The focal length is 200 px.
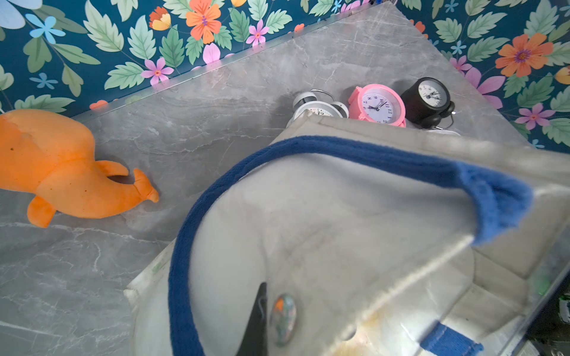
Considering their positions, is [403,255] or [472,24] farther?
[472,24]

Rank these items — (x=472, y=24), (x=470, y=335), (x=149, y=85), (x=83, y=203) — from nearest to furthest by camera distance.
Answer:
(x=470, y=335), (x=83, y=203), (x=149, y=85), (x=472, y=24)

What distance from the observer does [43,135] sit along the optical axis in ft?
0.895

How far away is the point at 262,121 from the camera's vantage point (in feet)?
1.375

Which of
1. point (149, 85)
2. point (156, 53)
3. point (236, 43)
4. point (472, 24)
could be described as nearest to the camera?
point (156, 53)

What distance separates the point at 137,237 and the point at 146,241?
0.65 inches

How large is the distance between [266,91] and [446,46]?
0.580m

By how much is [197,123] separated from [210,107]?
4.4 centimetres

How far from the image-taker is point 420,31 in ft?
2.049

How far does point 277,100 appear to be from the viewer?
1.445 feet

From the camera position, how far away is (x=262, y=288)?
80 millimetres

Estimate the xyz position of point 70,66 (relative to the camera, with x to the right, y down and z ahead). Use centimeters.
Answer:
(-34.5, -18.0, 33.4)

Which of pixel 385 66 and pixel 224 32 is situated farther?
pixel 385 66

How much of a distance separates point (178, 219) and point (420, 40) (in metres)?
0.754

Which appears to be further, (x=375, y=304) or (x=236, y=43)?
(x=236, y=43)

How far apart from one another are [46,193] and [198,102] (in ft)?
0.900

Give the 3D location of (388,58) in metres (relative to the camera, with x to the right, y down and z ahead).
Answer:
(0.297, -0.299, 0.521)

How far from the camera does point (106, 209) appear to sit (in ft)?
0.981

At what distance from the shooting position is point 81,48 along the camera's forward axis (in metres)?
0.325

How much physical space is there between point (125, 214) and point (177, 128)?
173 millimetres

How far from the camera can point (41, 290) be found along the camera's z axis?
0.949 feet

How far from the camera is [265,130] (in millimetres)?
413

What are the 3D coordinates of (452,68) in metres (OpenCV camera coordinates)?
(0.475, -0.280, 0.532)
